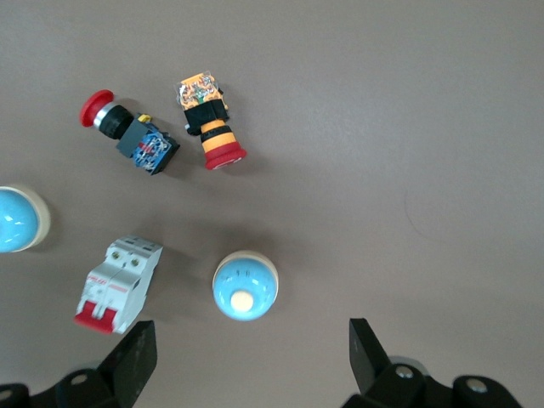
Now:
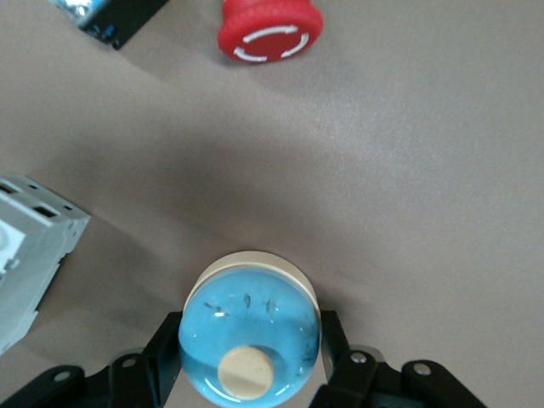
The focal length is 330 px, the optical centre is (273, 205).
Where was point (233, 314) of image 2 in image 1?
[233, 279]
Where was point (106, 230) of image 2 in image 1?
[171, 252]
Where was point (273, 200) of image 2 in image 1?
[244, 223]
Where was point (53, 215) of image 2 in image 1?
[151, 249]
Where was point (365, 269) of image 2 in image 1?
[293, 246]
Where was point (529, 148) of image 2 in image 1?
[355, 177]
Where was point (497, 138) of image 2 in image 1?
[340, 175]
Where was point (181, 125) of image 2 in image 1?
[196, 198]
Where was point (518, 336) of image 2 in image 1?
[375, 264]
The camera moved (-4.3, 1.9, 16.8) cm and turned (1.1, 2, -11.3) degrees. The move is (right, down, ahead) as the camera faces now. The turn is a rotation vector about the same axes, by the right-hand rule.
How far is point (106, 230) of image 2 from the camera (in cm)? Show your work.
In image 1: (171, 252)
Lens distortion: small
With the camera's turn undone = (171, 252) rotated by (-1.1, -2, 11.3) degrees = (150, 237)
Disparity in x = 150 - 106 = 44 px
Pixels from centre = 150 - 273 = -123 px
Depth = (focal length × move right - pixels from centre × move ahead) / disparity = (330 × (-4.3) - (-123) × 16.8) / 44 = (-1419 - (-2066.4)) / 44 = 647.4 / 44 = 14.7 cm
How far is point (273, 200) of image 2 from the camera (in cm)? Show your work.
In image 1: (244, 223)
Lens distortion: small
With the camera's turn undone = (244, 223) rotated by (-1.1, -2, 11.3) degrees = (229, 222)
Disparity in x = 229 - 273 = -44 px
Pixels from centre = 229 - 273 = -44 px
Depth = (focal length × move right - pixels from centre × move ahead) / disparity = (330 × (-4.3) - (-44) × 16.8) / (-44) = (-1419 - (-739.2)) / (-44) = -679.8 / (-44) = 15.4 cm
